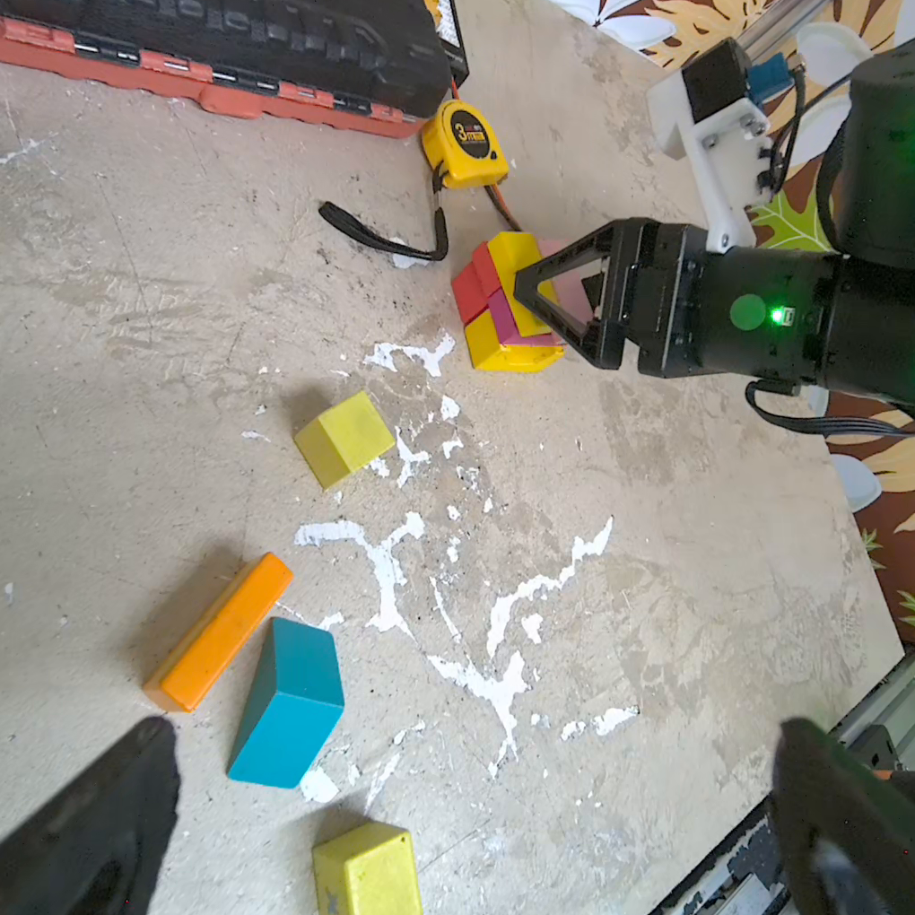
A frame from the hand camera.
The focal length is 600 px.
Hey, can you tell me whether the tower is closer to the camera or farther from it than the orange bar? farther
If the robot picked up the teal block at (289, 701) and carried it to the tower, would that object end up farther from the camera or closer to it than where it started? farther
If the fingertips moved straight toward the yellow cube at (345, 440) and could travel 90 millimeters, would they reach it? No.
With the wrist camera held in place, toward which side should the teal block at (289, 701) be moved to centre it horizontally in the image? right
